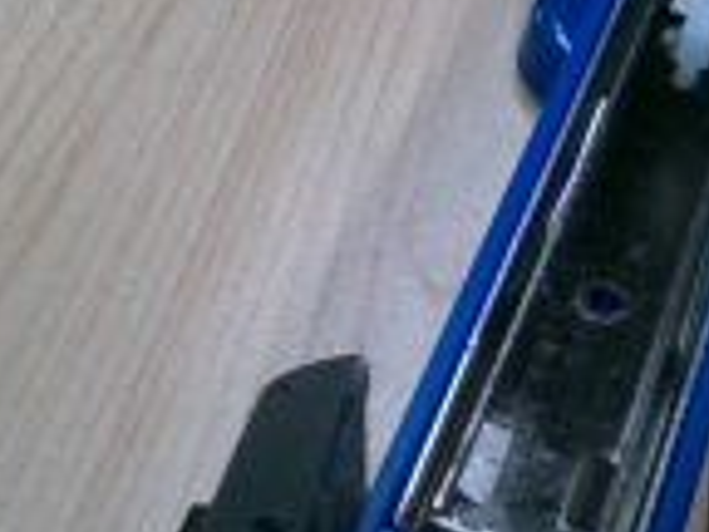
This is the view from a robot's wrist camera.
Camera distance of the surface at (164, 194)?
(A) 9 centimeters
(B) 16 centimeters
B
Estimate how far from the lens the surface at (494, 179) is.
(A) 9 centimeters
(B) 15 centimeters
B
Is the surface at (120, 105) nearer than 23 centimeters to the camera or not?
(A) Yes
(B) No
A
